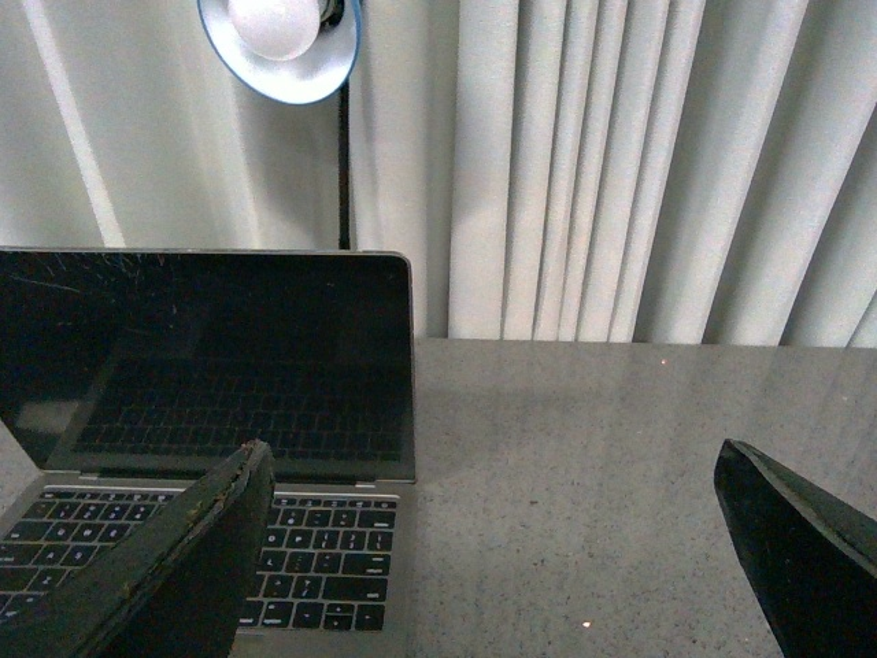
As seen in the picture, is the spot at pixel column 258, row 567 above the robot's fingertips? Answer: no
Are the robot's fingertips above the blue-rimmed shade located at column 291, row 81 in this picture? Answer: no
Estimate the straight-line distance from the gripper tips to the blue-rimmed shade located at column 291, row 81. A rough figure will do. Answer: 38 centimetres
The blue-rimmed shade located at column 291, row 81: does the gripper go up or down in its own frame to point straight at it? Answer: up
